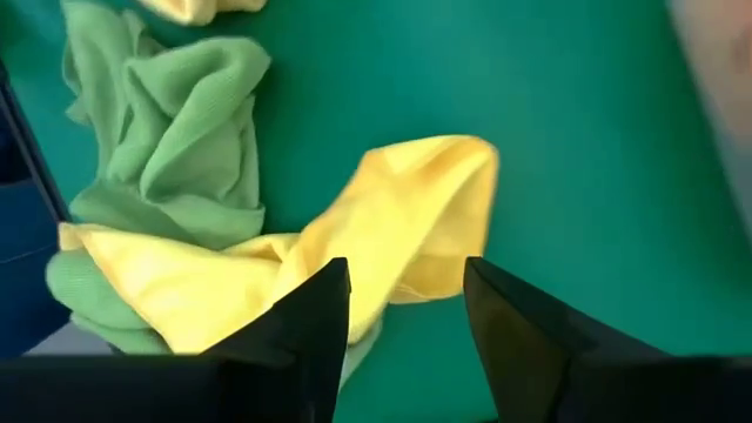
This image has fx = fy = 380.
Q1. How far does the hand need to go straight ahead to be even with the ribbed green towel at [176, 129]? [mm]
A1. 124 mm

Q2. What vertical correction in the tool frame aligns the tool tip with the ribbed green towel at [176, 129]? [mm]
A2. 22 mm up

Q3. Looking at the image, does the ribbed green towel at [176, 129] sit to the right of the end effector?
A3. no

